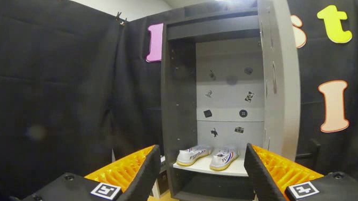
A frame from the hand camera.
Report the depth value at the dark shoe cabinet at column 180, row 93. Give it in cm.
~69.6 cm
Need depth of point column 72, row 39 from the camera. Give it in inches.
~35.9 in
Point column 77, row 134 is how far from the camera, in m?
~0.931 m
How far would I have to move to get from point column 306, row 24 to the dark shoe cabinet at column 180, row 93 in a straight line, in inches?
~29.4 in
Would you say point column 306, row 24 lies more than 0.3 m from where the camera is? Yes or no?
yes
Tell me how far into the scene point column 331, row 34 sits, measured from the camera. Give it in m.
~0.570 m
